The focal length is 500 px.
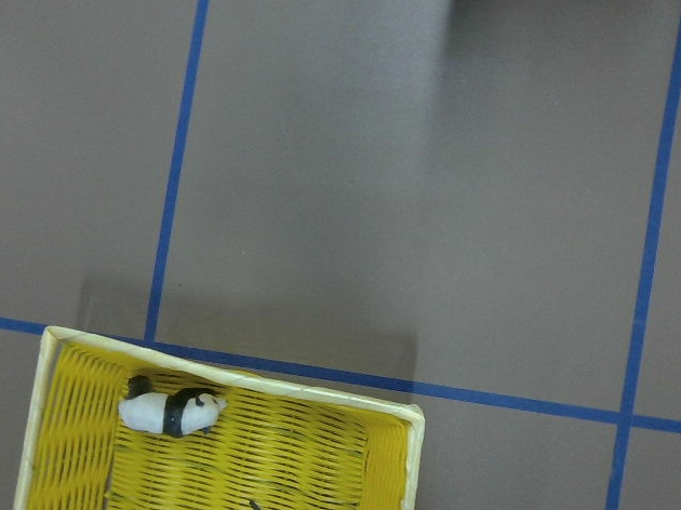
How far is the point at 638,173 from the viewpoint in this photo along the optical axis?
1.303 feet

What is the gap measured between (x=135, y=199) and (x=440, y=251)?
0.878ft

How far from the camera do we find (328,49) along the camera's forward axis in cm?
42.4

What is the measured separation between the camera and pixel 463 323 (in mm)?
409

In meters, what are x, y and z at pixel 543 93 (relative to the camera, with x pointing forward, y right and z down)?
(0.405, 0.165, -0.132)

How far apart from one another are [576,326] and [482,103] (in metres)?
0.197

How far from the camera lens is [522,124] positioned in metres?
0.406

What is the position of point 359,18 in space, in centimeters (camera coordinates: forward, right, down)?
(42.1, 1.6, -20.0)

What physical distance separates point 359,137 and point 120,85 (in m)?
0.218

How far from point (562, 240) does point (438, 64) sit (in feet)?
0.581

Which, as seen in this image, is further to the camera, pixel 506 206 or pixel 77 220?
pixel 77 220

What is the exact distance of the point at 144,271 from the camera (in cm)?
43.6

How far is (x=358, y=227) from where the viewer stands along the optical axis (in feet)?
1.374

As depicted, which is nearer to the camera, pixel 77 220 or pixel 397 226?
pixel 397 226

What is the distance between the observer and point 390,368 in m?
0.414

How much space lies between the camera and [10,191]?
45.0cm

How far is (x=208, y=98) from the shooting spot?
43.3cm

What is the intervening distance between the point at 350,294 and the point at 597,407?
217mm

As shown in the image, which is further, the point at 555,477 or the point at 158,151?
the point at 158,151

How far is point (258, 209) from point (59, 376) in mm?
202

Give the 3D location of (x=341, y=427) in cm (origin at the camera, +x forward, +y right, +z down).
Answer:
(40.4, 0.0, 14.0)
